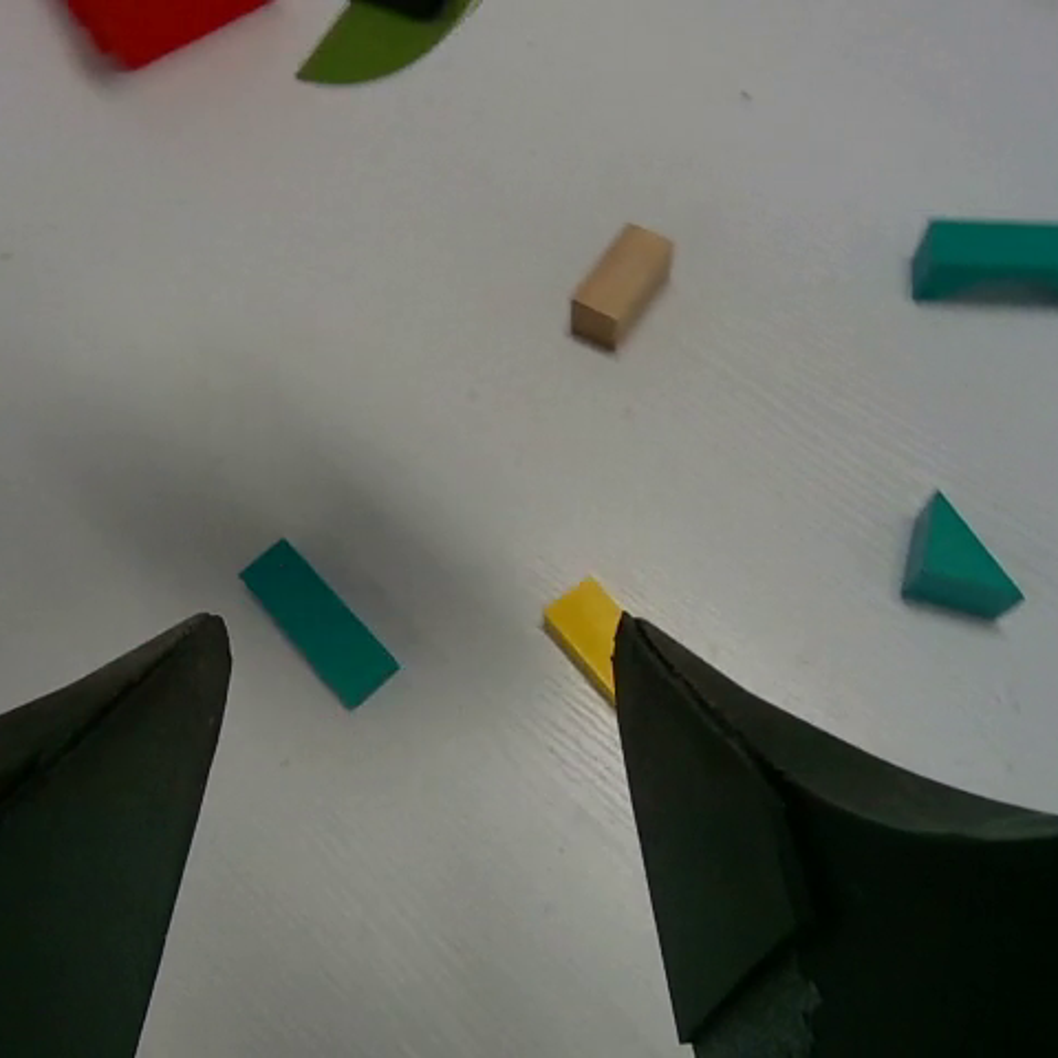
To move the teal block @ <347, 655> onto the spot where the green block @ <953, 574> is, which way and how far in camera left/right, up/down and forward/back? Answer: Right 22.1 centimetres, up 3.4 centimetres, back 3.8 centimetres.
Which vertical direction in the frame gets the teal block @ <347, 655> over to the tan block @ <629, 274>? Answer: Up.
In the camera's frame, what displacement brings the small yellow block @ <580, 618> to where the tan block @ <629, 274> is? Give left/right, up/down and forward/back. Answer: Right 2.8 centimetres, up 14.7 centimetres, forward 4.9 centimetres.
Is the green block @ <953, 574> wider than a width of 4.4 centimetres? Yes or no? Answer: No.
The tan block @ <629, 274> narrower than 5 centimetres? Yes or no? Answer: Yes.
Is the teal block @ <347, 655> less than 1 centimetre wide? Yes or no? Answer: No.
